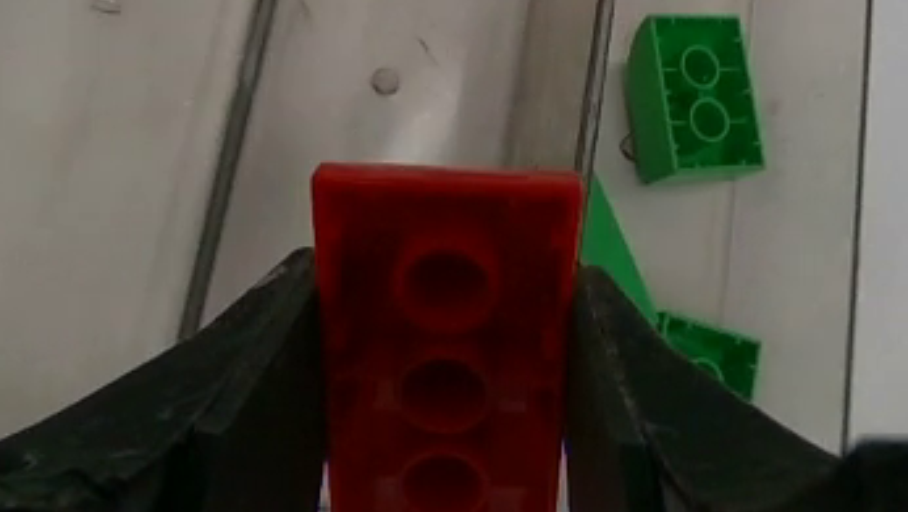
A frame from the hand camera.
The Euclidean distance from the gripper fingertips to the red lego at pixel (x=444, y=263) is 2.8 centimetres.
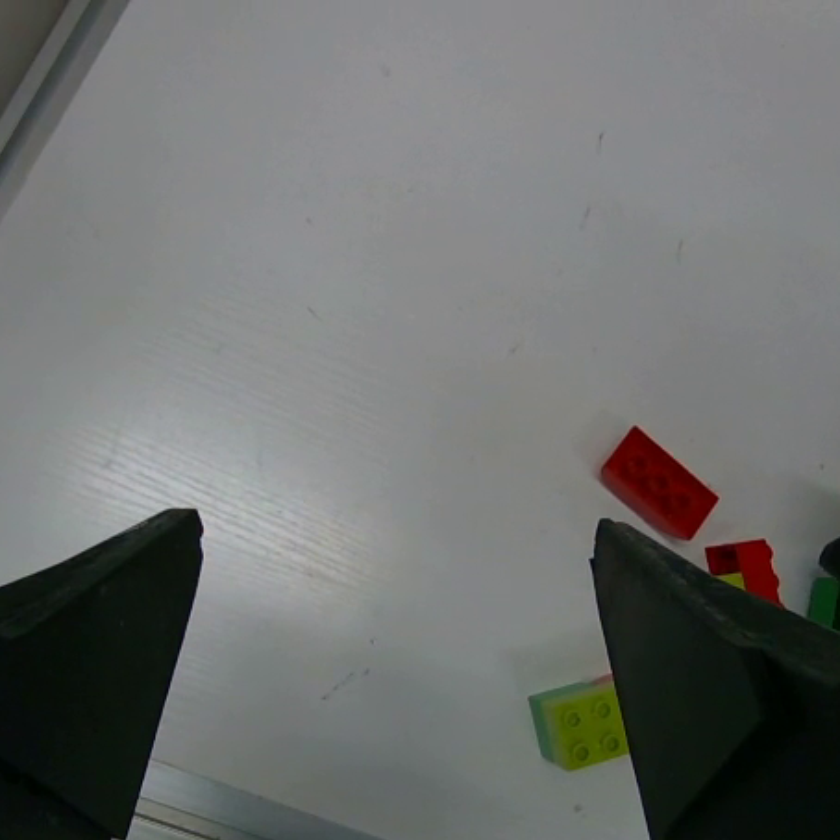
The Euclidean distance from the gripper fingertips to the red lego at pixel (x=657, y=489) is 28.2 centimetres.
